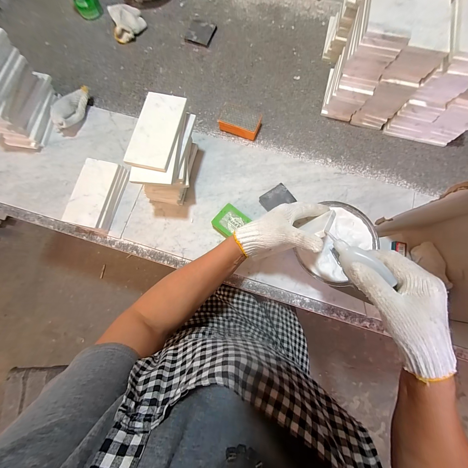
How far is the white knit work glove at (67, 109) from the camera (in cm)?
51.8
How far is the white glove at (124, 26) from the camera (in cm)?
60.0
